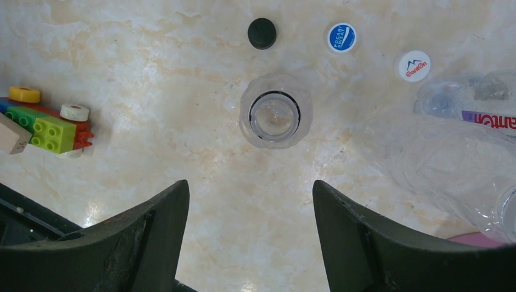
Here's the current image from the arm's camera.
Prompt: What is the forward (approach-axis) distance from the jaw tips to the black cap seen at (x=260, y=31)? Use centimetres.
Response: 18.5 centimetres

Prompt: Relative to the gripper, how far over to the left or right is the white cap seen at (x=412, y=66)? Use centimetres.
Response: 16.1 centimetres right

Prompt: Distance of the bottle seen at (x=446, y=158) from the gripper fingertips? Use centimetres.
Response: 11.0 centimetres

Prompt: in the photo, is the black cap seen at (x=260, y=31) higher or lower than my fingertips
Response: higher

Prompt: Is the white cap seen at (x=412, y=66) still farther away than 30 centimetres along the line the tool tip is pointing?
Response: no

